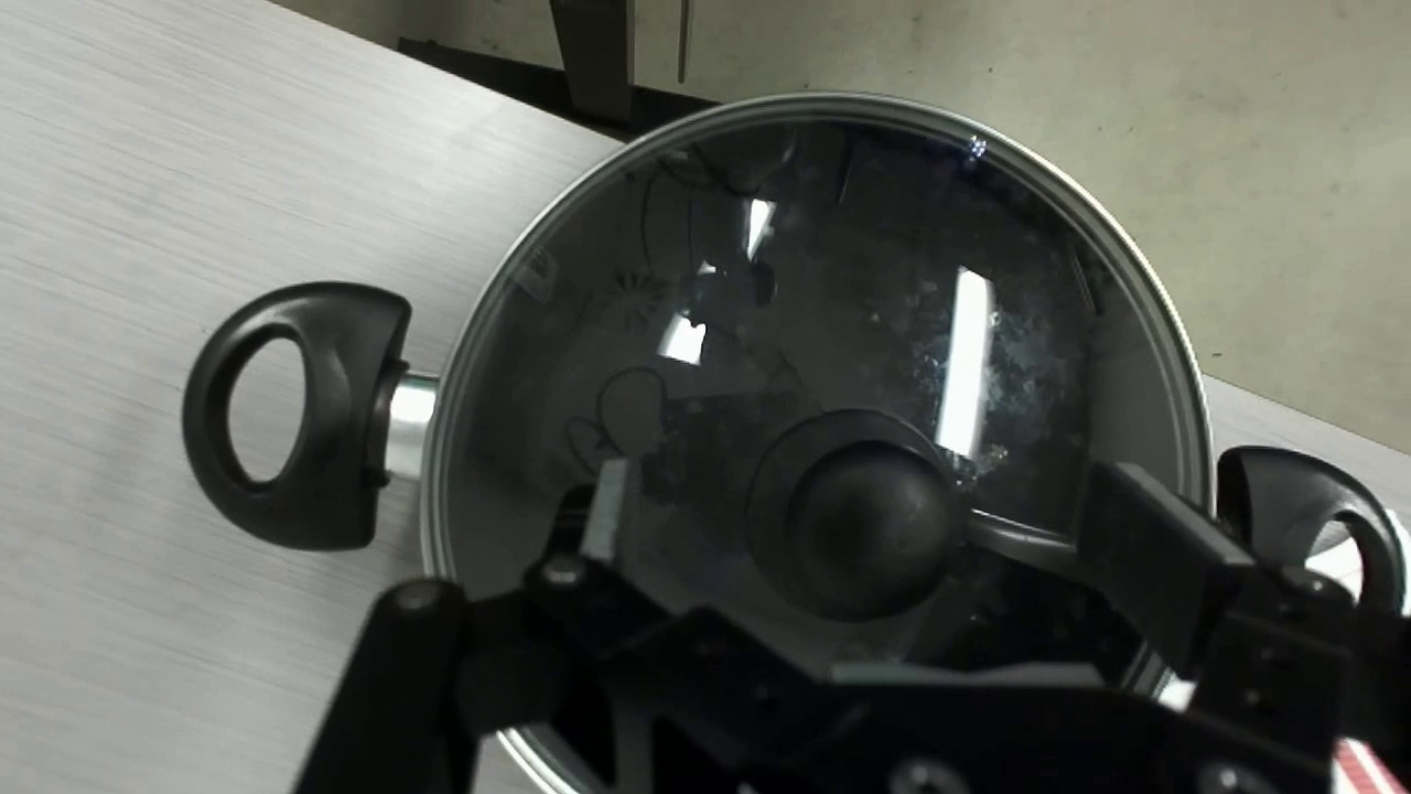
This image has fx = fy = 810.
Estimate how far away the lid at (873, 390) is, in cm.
25.4
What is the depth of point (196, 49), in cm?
33.2
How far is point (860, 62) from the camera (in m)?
1.208
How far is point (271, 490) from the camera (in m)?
0.242
